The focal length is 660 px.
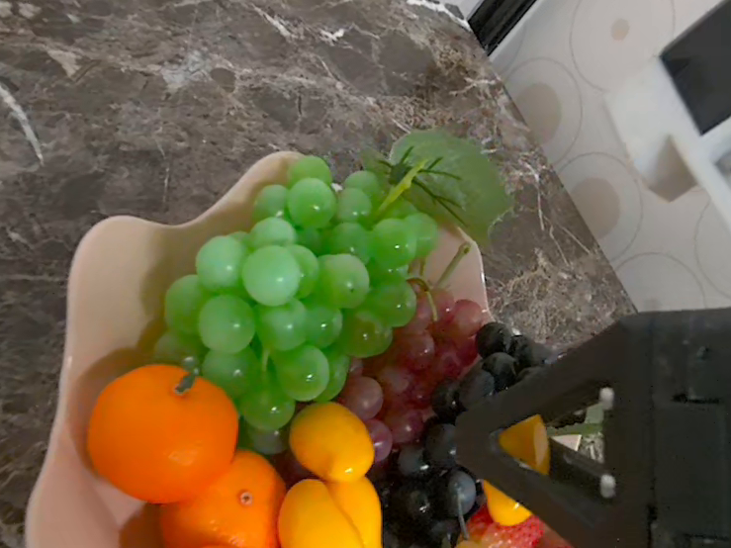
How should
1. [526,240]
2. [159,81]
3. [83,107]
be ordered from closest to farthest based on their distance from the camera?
1. [83,107]
2. [159,81]
3. [526,240]

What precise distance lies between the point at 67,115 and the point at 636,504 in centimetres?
29.9

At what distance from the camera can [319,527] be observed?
0.736 ft

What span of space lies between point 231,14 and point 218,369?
282 mm

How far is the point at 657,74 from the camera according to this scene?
18.3 centimetres

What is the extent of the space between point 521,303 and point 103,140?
0.274m

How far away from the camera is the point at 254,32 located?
1.481 feet

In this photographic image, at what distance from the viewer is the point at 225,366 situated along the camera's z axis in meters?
0.232

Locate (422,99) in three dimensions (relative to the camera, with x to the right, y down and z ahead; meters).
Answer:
(0.049, -0.126, 0.528)

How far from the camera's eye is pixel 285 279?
21.9 cm

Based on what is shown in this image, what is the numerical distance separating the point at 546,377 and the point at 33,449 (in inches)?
7.26

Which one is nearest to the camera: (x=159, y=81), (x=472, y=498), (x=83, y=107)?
(x=472, y=498)

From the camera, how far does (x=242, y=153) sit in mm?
387

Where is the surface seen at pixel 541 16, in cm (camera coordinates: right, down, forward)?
(18.3, -24.3, 67.2)

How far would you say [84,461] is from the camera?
0.211 meters

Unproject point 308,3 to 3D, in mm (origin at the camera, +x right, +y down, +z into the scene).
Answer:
(-36, -179, 501)

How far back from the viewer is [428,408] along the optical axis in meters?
0.309

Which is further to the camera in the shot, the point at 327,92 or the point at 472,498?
the point at 327,92

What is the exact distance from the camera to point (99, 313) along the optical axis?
228 millimetres

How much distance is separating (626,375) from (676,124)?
0.070 m

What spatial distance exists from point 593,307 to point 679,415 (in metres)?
0.398

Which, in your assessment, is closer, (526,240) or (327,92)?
(327,92)
